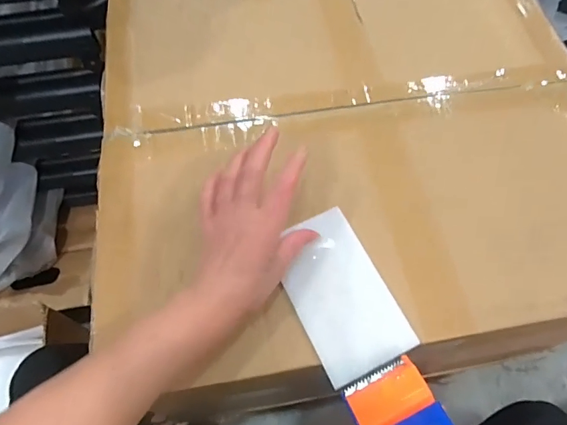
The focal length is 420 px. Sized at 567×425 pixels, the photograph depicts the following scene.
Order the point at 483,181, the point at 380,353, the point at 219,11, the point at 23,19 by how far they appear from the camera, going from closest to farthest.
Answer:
1. the point at 380,353
2. the point at 483,181
3. the point at 219,11
4. the point at 23,19

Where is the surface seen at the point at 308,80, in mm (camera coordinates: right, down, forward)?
(30, -151, 498)

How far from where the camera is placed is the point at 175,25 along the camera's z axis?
0.56 m

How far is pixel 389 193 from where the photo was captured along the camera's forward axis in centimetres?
41.3

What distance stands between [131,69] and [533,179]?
0.46 m

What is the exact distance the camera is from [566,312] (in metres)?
0.35

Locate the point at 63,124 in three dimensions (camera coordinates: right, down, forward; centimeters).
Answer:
(-39.7, -15.8, 81.2)

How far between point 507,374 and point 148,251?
81.2 cm

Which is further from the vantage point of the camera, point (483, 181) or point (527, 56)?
point (527, 56)

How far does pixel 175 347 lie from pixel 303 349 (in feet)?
0.35

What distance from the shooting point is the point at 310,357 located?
0.34 meters

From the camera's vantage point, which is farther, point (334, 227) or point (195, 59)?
point (195, 59)

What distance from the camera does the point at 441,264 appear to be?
37.7 centimetres

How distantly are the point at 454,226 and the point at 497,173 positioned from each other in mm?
82

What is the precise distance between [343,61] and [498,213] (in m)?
0.25

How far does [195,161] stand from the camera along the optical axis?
1.478ft

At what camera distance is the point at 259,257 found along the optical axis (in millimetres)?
319

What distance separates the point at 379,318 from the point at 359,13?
0.39 m

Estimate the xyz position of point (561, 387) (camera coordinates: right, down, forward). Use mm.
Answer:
(587, 369, 834)

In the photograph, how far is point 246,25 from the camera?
557mm

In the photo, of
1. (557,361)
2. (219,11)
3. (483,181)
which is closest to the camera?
(483,181)

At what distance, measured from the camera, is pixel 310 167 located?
0.42 meters

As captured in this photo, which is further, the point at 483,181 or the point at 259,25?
the point at 259,25
